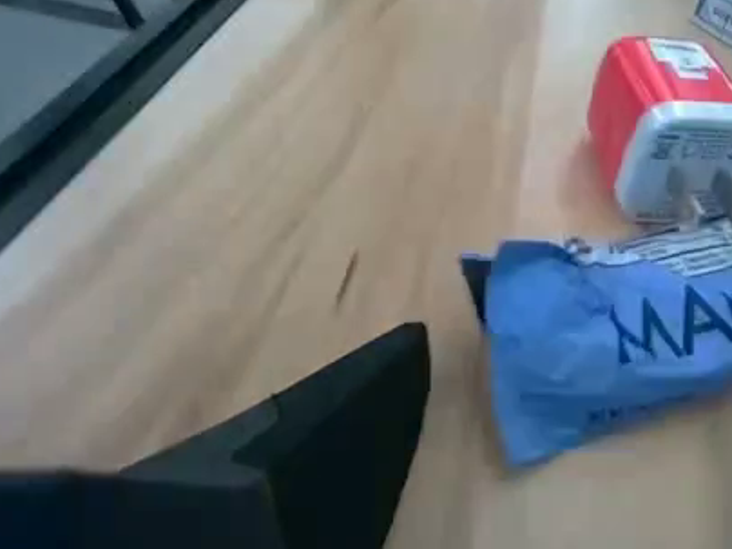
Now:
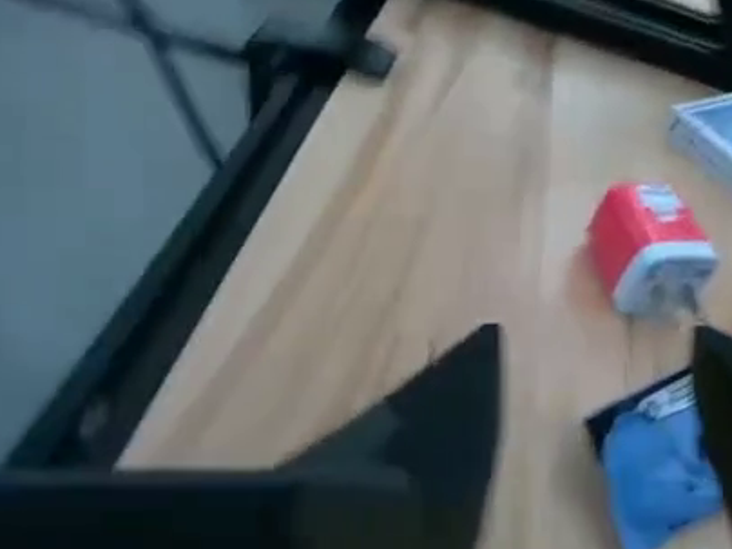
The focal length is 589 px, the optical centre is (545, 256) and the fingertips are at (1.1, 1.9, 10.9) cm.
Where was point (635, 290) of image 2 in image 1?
[641, 174]
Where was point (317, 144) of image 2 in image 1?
[230, 38]
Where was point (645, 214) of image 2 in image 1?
[658, 68]
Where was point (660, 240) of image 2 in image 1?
[677, 98]
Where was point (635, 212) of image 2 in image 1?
[642, 65]
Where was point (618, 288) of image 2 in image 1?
[621, 177]
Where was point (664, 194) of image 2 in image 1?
[686, 50]
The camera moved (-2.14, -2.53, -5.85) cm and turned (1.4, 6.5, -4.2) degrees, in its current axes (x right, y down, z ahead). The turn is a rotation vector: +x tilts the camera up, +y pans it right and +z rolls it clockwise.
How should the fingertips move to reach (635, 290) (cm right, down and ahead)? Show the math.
Same point in image 1: (641, 174)
Lens distortion: small
With the camera's turn undone = (641, 174) rotated by (-1.4, -6.5, 4.2) degrees = (578, 194)
Parallax in y = 194 - 290 = -96 px
Pixels from centre = 194 - 256 = -62 px
Depth = (focal length * move down - pixels from centre * move ahead) / parallax = (589 * (-2.53) - (-62) * (-5.85)) / (-96) = (-1490.17 - 362.7) / (-96) = -1852.87 / (-96) = 19.3 cm
Right of the camera = (x - centre x) * depth / focal length = (635 - 545) * 19.3 / 589 = 2.9 cm
Down from the camera = (y - centre y) * depth / focal length = (290 - 256) * 19.3 / 589 = 1.1 cm
Offset = (right, down, depth) - fingertips = (2.9, 1.1, 19.3) - (1.1, 1.9, 10.9) = (1.8, -0.8, 8.4) cm
Between the fingers? no
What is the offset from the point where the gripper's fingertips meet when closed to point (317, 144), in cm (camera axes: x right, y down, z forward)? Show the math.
Same point in image 1: (230, 38)
Lens distortion: small
With the camera's turn undone = (230, 38) rotated by (-1.4, -6.5, 4.2) degrees = (160, 13)
Parallax in x = 160 - 317 = -157 px
Pixels from centre = 160 - 545 = -385 px
Depth = (focal length * move right - pixels from centre * move ahead) / parallax = (589 * (-2.14) - (-385) * (-5.85)) / (-157) = (-1260.46 - 2252.25) / (-157) = -3512.71 / (-157) = 22.4 cm
Right of the camera = (x - centre x) * depth / focal length = (317 - 545) * 22.4 / 589 = -8.7 cm
Down from the camera = (y - centre y) * depth / focal length = (144 - 256) * 22.4 / 589 = -4.3 cm
Offset = (right, down, depth) - fingertips = (-8.7, -4.3, 22.4) - (1.1, 1.9, 10.9) = (-9.8, -6.2, 11.5) cm
Between the fingers? no
